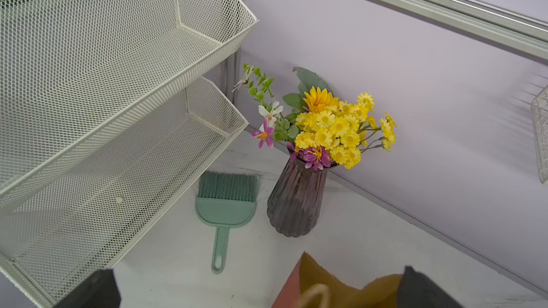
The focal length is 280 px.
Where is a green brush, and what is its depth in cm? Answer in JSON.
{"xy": [229, 191], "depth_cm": 58.7}
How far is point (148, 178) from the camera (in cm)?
44.9
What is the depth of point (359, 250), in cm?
54.3
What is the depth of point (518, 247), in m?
0.53
